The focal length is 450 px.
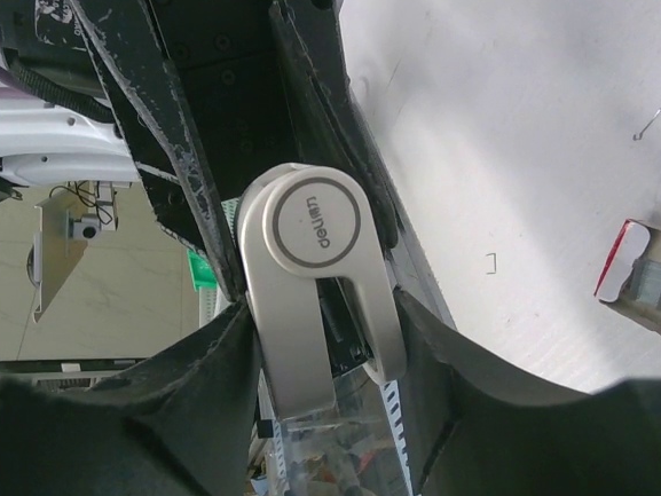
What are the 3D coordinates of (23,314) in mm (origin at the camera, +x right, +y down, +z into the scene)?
(-1560, 338, 2253)

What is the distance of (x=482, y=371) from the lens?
0.261 feet

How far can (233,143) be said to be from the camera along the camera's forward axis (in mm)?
169

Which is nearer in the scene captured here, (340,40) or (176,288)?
(340,40)

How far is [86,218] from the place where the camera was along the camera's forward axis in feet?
2.787

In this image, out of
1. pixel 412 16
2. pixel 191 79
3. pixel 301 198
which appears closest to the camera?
pixel 301 198

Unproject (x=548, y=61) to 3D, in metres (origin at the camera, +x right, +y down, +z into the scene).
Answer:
(0.123, -0.105, 0.247)

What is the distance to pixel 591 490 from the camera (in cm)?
4.0

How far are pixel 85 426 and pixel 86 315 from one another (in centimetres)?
276.0

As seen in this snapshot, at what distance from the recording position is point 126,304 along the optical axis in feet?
8.349

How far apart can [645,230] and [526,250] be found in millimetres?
72

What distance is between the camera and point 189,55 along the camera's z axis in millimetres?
154

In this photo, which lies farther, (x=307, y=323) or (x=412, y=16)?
(x=412, y=16)

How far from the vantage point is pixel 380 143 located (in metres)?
0.434

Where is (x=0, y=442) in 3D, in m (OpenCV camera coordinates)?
(-0.025, 0.015, 0.034)

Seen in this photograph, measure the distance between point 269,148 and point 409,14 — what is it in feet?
0.982

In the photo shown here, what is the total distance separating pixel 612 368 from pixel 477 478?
17.6 centimetres

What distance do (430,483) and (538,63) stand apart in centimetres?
24.7

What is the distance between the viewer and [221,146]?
168 millimetres

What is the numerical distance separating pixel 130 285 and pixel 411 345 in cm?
277.7

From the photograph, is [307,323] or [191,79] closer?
[307,323]

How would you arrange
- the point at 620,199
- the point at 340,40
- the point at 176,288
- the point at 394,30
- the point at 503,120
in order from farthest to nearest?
the point at 176,288
the point at 394,30
the point at 503,120
the point at 620,199
the point at 340,40

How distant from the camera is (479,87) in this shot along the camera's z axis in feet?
0.992
